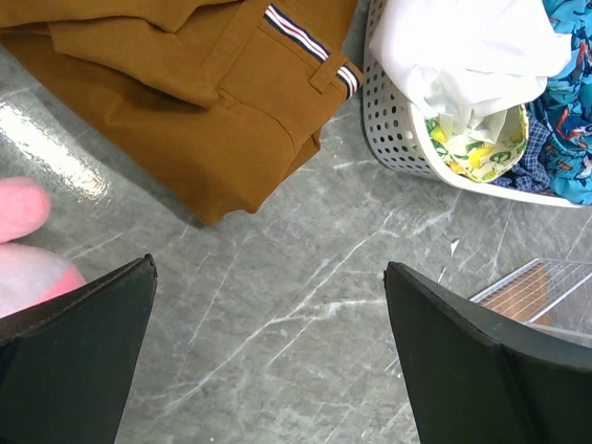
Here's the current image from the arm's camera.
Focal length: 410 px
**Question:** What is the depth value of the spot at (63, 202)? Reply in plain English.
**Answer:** Maybe 0.258 m.

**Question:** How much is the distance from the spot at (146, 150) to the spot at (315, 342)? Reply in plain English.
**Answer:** Straight line: 0.229 m.

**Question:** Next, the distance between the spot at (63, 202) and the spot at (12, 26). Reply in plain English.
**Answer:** Straight line: 0.109 m.

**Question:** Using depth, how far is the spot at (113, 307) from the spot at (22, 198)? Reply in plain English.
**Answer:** Straight line: 0.101 m.

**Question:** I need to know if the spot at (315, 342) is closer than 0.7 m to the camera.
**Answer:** yes

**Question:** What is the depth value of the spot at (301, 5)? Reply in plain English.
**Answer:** I'd estimate 0.331 m.

